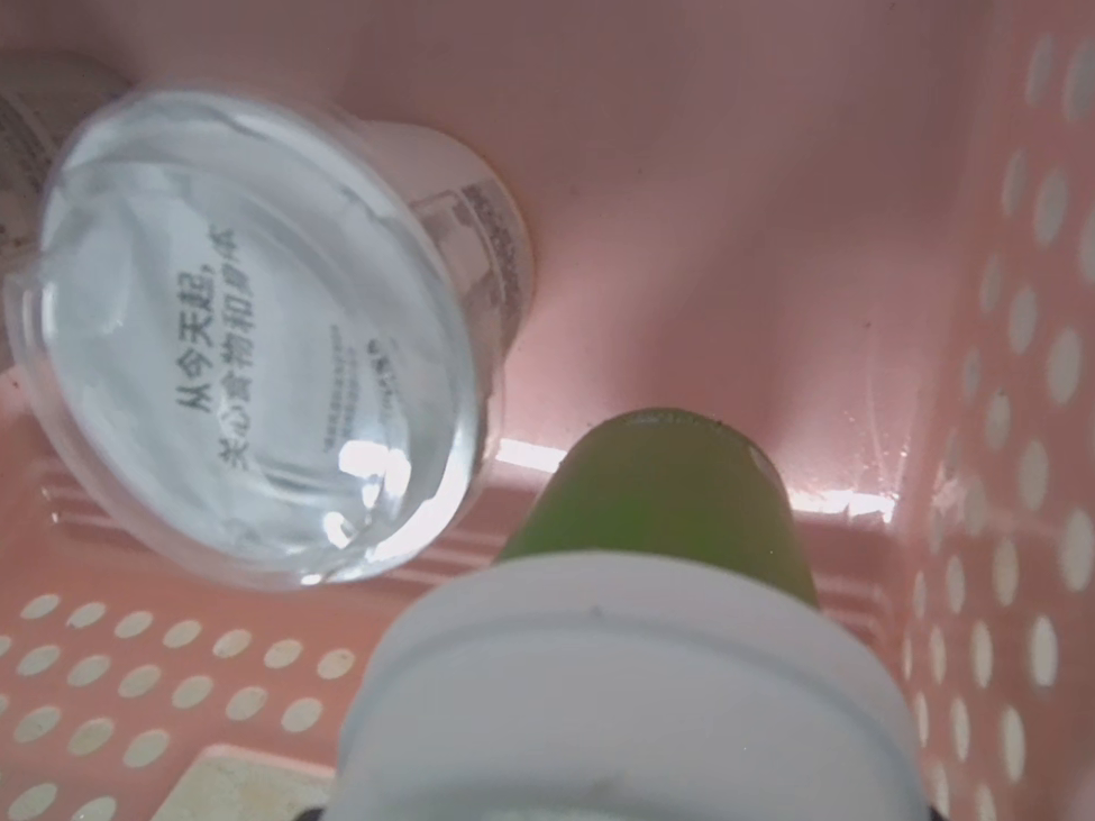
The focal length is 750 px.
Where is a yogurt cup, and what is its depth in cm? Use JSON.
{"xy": [270, 302], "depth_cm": 10.6}
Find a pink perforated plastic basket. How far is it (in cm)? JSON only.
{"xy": [929, 7], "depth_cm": 12.4}
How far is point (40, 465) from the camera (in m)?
0.204
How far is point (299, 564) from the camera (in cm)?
12.3
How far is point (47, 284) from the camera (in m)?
0.110
